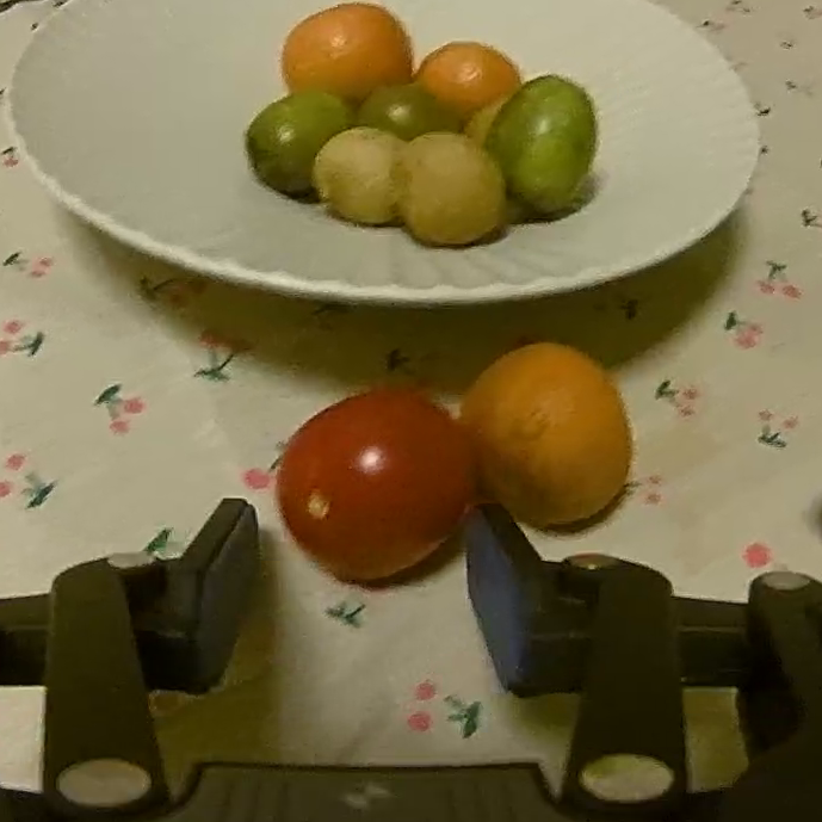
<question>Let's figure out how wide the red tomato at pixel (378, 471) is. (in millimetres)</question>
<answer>In reality, the red tomato at pixel (378, 471) is 36 millimetres wide.</answer>
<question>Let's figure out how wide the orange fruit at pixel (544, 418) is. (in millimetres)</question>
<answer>In reality, the orange fruit at pixel (544, 418) is 31 millimetres wide.</answer>
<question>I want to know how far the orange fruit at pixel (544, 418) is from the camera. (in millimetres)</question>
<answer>In camera coordinates, the orange fruit at pixel (544, 418) has a depth of 164 millimetres.</answer>
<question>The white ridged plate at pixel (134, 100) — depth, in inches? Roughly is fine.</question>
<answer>The white ridged plate at pixel (134, 100) appears at a camera distance of 10 inches.</answer>
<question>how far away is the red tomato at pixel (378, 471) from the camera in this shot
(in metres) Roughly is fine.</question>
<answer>From the viewpoint of this photo, the red tomato at pixel (378, 471) is 0.15 metres away.</answer>
